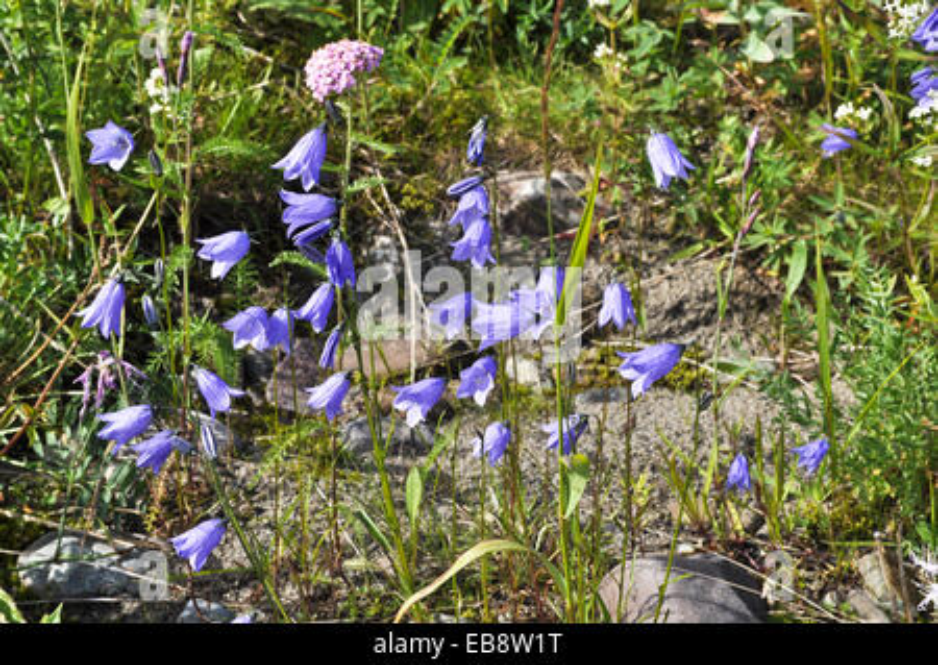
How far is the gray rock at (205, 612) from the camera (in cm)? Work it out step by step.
Edge pixels: (178, 615), (234, 615)
Physical span ≈ 14.2 cm
Span in pixels = 234 - 178 = 56 px
Focal length ≈ 1020 px
Distance from the camera = focal length × physical span / span in pixels = 1020 × 14.2 / 56 = 258.6 cm
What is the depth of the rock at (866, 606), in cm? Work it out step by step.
Edge pixels: (851, 589), (881, 622)
Physical span ≈ 11.2 cm
Span in pixels = √((881 - 851)² + (622 - 589)²) = 45 px
Distance from the camera = focal length × physical span / span in pixels = 1020 × 11.2 / 45 = 253.9 cm
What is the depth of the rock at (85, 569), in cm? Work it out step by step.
Edge pixels: (18, 580), (137, 580)
Physical span ≈ 31.1 cm
Span in pixels = 137 - 18 = 119 px
Distance from the camera = focal length × physical span / span in pixels = 1020 × 31.1 / 119 = 266.6 cm
